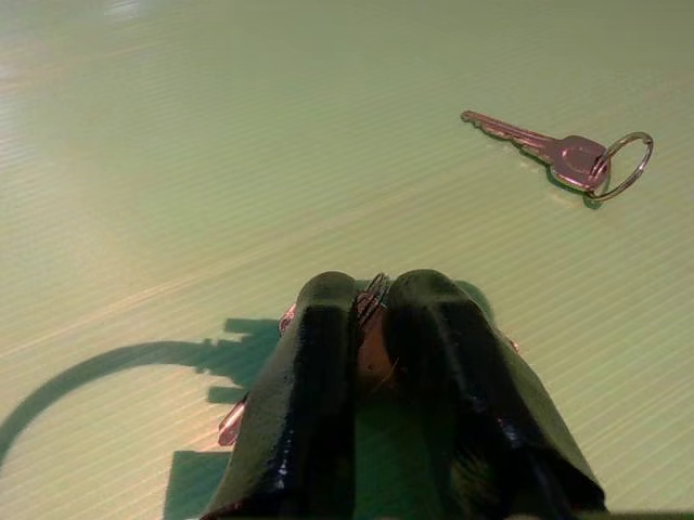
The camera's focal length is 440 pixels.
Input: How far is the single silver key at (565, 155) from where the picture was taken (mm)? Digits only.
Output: 143
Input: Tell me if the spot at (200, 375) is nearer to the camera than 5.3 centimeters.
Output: No.
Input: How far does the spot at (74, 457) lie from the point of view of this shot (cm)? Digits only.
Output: 9.8
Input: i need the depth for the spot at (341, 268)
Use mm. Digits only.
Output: 121
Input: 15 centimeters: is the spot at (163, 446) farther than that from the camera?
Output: No.
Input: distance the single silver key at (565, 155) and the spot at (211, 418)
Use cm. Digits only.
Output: 13.2
